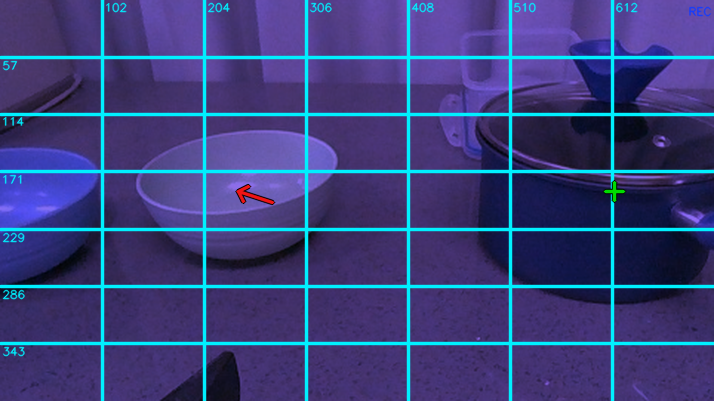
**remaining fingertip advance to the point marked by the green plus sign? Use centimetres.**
approx. 21.1 cm

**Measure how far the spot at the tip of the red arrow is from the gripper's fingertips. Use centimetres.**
approx. 40.2 cm

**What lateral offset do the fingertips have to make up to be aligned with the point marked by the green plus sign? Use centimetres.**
9.5 cm to the right

